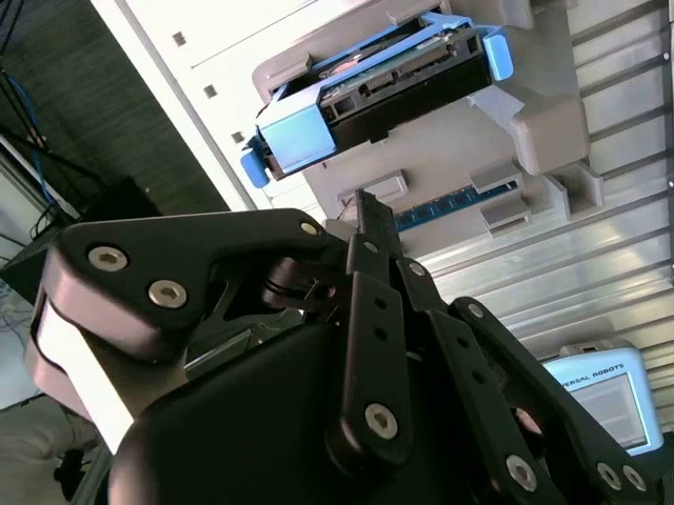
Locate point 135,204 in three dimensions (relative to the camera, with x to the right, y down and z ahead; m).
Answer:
(-0.601, -0.137, 1.245)

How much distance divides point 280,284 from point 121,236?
41 millimetres

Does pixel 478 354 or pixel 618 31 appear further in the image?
pixel 618 31

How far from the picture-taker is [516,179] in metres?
0.322

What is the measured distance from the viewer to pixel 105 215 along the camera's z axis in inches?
45.11

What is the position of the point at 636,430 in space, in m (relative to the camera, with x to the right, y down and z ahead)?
(0.360, 0.216, 0.493)

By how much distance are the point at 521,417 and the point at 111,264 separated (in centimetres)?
9.5

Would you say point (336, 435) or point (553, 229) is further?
point (553, 229)

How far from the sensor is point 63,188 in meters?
1.250

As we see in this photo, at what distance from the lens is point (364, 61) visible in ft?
0.666

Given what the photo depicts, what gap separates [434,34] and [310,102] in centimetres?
6.6

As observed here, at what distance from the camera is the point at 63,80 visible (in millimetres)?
1097

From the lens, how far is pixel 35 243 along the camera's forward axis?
1.047 m

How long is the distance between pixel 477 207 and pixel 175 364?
12.98 inches

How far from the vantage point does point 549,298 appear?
0.423m

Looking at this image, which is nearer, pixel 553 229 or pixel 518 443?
pixel 518 443

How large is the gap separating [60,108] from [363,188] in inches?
45.87

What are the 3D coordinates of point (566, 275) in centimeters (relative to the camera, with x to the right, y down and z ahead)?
(22.6, 2.4, 40.7)

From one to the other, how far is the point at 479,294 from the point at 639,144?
0.610 feet

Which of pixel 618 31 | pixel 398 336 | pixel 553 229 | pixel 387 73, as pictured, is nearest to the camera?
pixel 398 336

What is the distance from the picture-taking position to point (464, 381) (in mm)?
82

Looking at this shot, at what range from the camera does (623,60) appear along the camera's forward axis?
0.991 feet

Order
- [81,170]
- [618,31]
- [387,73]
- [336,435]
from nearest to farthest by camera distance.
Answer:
[336,435], [387,73], [618,31], [81,170]
